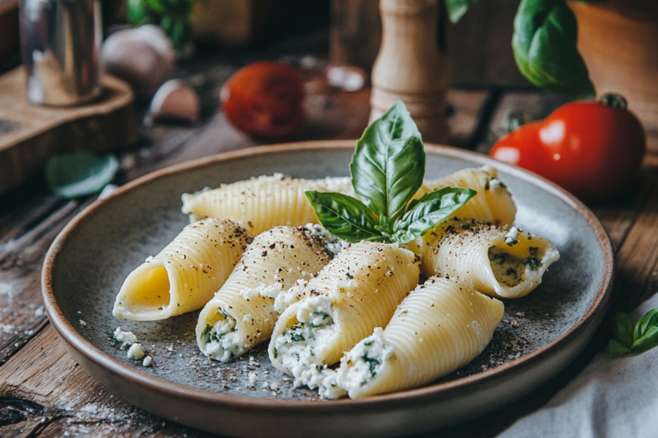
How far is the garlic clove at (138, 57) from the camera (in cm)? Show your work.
Edges: (109, 35), (167, 77)
Real size: about 5.1 cm
Size in pixels = sqrt((167 - 109)^2 + (77 - 35)^2) = 72 px
Focal length: about 1130 px
Depth = focal length * real size / size in pixels = 1130 * 5.1 / 72 = 80.0 cm
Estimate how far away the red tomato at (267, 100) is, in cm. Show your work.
Edges: (220, 99), (304, 99)
Real size: about 5.5 cm
Size in pixels = 304 - 220 = 84 px
Depth = focal length * real size / size in pixels = 1130 * 5.5 / 84 = 74.0 cm
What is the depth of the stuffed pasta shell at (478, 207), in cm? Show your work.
Edges: (413, 196), (515, 218)
Real size: about 5.2 cm
Size in pixels = sqrt((515 - 413)^2 + (218 - 196)^2) = 104 px
Depth = focal length * real size / size in pixels = 1130 * 5.2 / 104 = 56.5 cm
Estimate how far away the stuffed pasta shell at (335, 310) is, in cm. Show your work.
Edges: (388, 244), (295, 386)
Real size: about 7.4 cm
Size in pixels = sqrt((388 - 295)^2 + (386 - 244)^2) = 170 px
Depth = focal length * real size / size in pixels = 1130 * 7.4 / 170 = 49.2 cm
